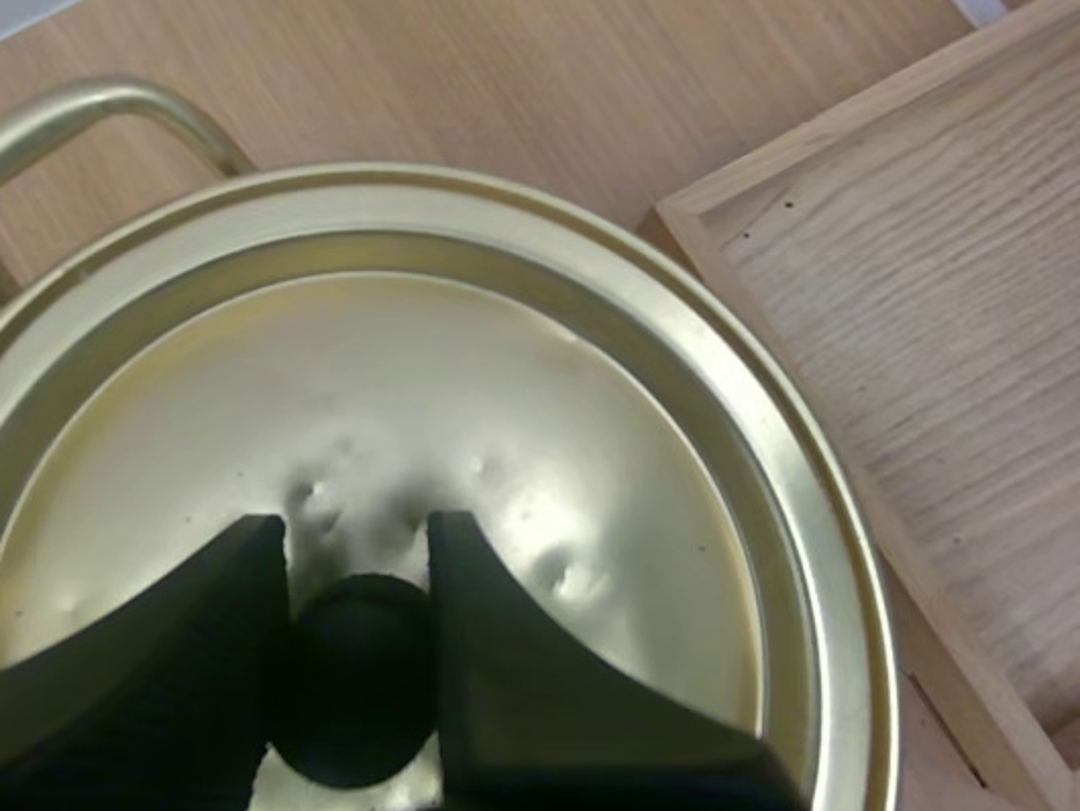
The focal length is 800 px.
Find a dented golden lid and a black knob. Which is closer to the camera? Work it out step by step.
Dented golden lid: pixel (428, 392), depth ~ 13.8 cm
Black knob: pixel (357, 679), depth ~ 10.9 cm
Comparison: 10.9 < 13.8
Answer: black knob
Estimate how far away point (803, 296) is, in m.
0.206
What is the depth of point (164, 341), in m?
0.143
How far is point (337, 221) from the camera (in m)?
0.140
